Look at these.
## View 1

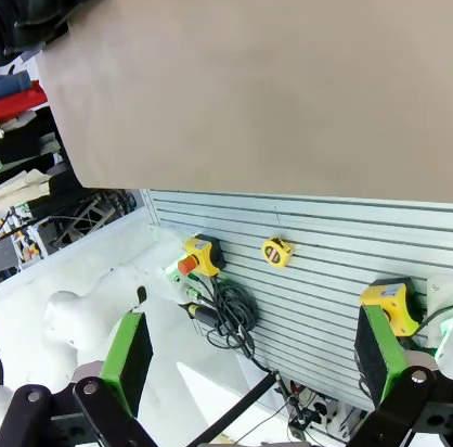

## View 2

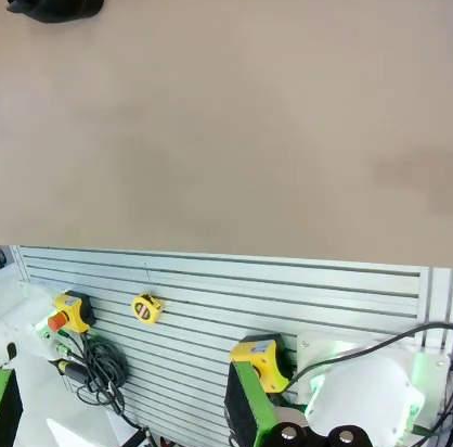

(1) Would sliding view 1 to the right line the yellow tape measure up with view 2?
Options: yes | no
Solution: no
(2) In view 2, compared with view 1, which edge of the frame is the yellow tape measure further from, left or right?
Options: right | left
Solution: right
